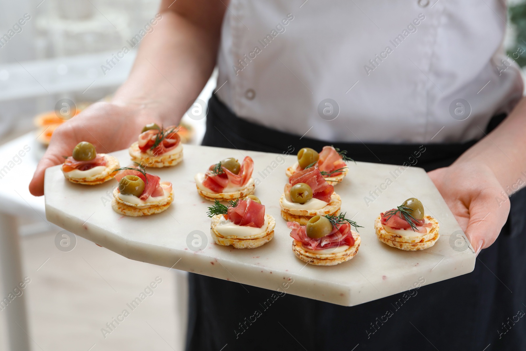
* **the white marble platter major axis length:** 35.9 centimeters
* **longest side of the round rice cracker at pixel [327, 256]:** 4.9 centimeters
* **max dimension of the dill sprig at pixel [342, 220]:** 3.3 centimeters
